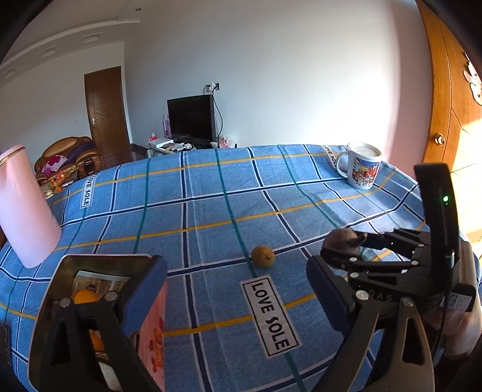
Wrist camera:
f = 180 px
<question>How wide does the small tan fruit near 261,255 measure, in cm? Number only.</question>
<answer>3</answer>
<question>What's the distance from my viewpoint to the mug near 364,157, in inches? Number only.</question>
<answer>13</answer>
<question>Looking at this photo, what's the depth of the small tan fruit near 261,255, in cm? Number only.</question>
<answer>21</answer>
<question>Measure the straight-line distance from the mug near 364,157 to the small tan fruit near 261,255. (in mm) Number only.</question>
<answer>324</answer>
